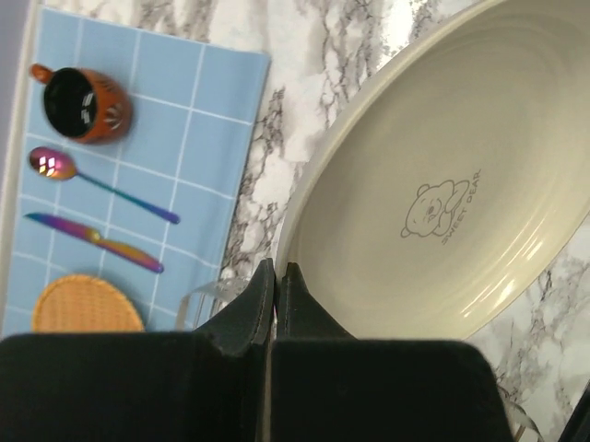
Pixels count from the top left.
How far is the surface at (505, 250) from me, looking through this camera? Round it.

22 centimeters

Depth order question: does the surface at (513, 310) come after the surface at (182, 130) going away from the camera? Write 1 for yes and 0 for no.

0

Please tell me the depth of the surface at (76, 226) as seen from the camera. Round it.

47 centimeters

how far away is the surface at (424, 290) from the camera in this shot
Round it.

21 centimeters

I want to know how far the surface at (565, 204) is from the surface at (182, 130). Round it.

37 centimeters

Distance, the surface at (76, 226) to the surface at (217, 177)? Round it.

21 centimeters

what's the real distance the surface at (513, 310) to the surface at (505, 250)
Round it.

18 centimeters

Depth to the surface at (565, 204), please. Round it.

20 centimeters

